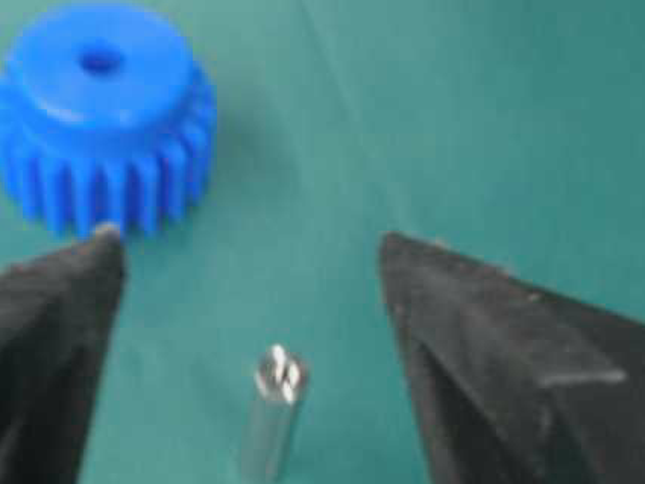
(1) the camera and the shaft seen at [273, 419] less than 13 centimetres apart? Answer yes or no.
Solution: no
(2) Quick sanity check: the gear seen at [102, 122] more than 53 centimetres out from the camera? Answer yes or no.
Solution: no
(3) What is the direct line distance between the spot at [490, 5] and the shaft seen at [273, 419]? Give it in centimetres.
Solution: 22 centimetres
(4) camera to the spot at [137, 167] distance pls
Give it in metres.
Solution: 0.27 metres
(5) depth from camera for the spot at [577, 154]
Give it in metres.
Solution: 0.33 metres
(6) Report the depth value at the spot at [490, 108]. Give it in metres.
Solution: 0.34 metres
